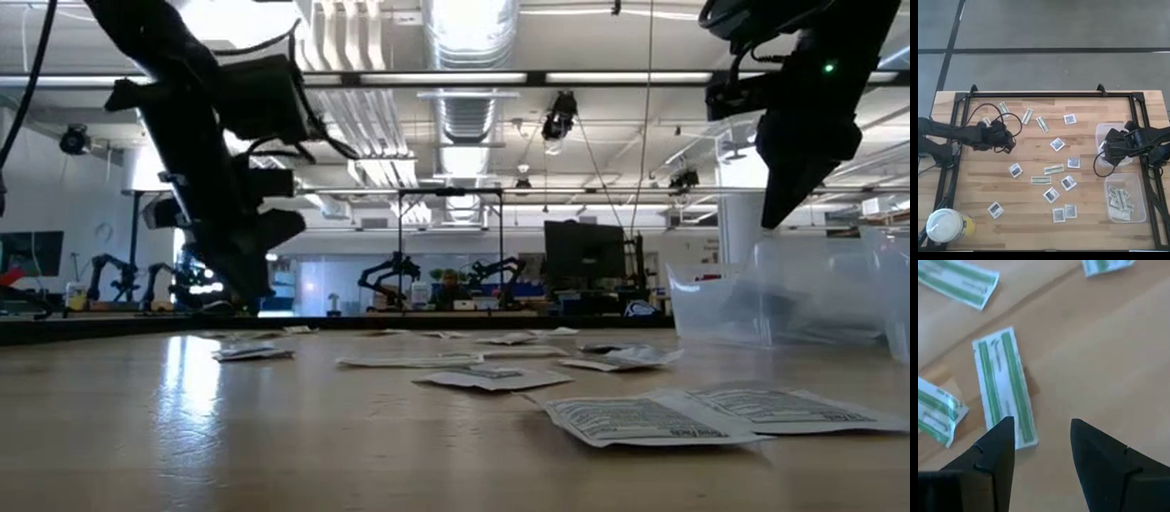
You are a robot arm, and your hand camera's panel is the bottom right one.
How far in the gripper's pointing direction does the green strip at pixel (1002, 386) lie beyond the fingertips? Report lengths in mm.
59 mm
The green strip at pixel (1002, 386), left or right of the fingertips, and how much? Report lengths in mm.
26 mm left
